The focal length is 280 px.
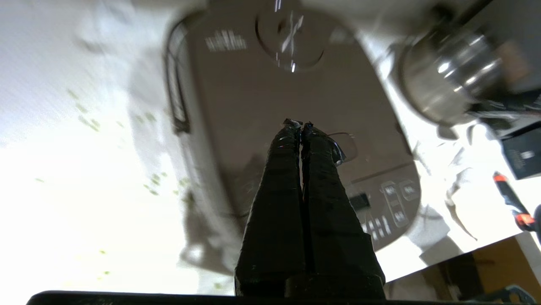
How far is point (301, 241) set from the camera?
76 millimetres

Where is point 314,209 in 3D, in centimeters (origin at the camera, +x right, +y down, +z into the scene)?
(1.3, 1.6, 8.7)

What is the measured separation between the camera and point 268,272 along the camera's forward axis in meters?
0.07

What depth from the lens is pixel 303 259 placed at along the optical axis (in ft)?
0.23

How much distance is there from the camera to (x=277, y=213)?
0.09 metres

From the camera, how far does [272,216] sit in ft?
0.28

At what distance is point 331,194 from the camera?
0.09 m

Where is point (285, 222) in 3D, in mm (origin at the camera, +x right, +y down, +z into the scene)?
(4, 19, 82)

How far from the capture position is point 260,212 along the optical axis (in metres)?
0.09

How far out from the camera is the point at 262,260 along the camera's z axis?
0.233 feet

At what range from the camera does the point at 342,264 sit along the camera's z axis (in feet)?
0.23
